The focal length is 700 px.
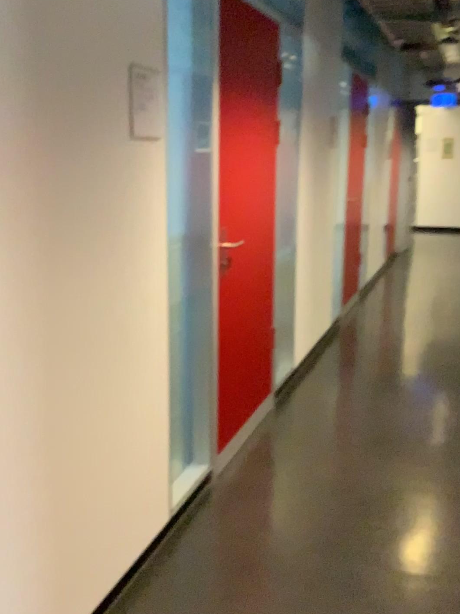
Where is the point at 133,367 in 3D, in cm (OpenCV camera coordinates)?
(-32, 20, 230)

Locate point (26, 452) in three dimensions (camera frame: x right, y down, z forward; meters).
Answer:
(-0.51, 0.37, 1.77)

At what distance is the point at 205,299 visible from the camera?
308 cm

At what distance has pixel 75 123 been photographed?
1819mm

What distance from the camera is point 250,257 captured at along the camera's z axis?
10.4ft

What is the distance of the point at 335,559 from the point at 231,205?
1.49 meters

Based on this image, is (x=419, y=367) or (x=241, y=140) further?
(x=419, y=367)

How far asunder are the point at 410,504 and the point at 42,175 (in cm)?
208

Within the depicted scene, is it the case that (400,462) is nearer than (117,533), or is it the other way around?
(117,533)

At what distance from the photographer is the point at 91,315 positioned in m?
1.96

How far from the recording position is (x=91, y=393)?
1.99 meters

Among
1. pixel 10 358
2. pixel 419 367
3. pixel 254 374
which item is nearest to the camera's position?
pixel 10 358

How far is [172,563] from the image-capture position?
2.52 m

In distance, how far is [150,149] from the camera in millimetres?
2237

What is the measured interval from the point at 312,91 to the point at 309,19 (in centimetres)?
37

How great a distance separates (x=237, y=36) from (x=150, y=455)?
1.88 meters

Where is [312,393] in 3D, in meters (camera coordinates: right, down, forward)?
(0.52, 0.55, 4.44)

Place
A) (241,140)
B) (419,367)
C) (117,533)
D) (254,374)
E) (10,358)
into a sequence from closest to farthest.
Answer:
1. (10,358)
2. (117,533)
3. (241,140)
4. (254,374)
5. (419,367)

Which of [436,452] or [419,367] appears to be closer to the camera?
[436,452]

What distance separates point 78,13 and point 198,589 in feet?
6.02

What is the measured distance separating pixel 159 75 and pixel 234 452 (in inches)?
73.5

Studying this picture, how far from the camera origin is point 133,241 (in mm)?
2201

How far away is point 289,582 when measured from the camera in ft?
7.95
